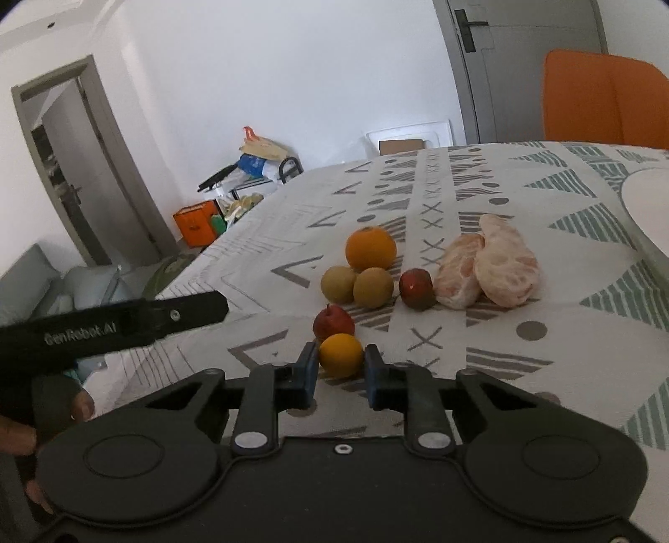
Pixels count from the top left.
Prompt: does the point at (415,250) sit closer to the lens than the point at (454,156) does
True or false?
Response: True

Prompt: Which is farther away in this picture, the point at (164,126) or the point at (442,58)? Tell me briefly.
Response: The point at (164,126) is further.

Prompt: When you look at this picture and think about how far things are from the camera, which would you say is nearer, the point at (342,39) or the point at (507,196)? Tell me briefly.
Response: The point at (507,196), it seems.

